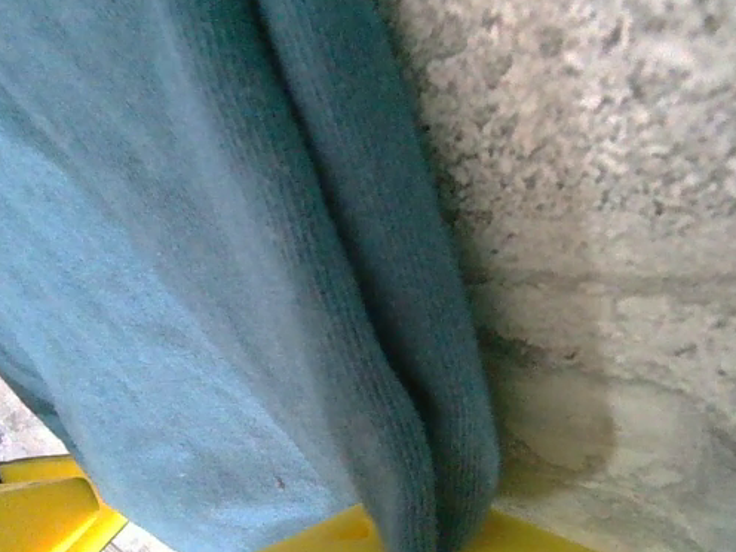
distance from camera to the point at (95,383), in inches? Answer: 5.7 inches
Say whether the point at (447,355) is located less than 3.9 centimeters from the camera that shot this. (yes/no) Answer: no
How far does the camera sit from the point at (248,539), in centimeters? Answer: 13.9 centimeters
